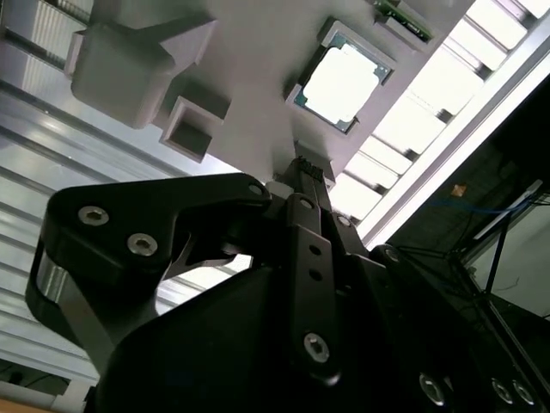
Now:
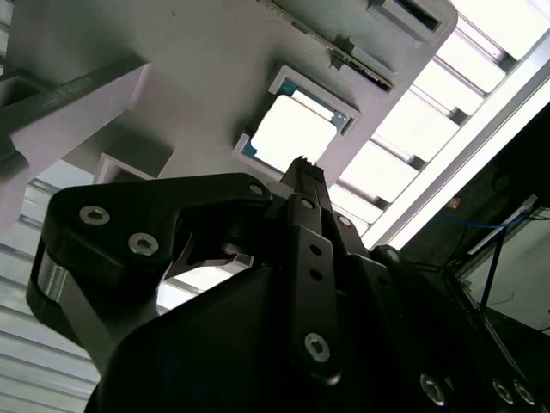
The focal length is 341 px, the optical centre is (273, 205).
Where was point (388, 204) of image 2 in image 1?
[417, 156]
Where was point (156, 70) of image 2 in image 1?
[222, 28]
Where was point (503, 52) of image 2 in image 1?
[524, 13]
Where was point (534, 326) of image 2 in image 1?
[537, 312]
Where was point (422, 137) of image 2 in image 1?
[450, 91]
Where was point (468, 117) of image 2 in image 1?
[492, 73]
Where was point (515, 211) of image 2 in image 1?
[520, 196]
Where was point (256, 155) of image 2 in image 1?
[306, 104]
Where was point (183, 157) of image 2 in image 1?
[239, 109]
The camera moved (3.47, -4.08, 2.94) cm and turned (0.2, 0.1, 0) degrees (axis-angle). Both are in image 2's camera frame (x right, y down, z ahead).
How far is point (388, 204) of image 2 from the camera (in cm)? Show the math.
Match in image 1: (417, 156)
Lens distortion: small
Without the rotation = (417, 156) rotated by (-0.2, -0.1, 0) degrees = (416, 157)
Shift in y = 157 - 204 = -47 px
Pixels from centre = 157 - 205 = -48 px
Depth = (focal length * move down - pixels from centre * move ahead) / shift = (341 * (-4.08) - (-48) * 2.94) / (-47) = (-1391.28 - (-141.12)) / (-47) = -1250.16 / (-47) = 26.6 cm
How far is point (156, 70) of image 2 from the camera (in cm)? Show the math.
Match in image 1: (222, 28)
Lens distortion: small
Without the rotation = (222, 28) rotated by (-0.2, -0.1, 0) degrees = (221, 29)
Shift in x = 221 - 156 = 65 px
Pixels from centre = 221 - 273 = -52 px
Depth = (focal length * move right - pixels from centre * move ahead) / shift = (341 * 3.47 - (-52) * 2.94) / 65 = (1183.27 - (-152.88)) / 65 = 1336.15 / 65 = 20.6 cm
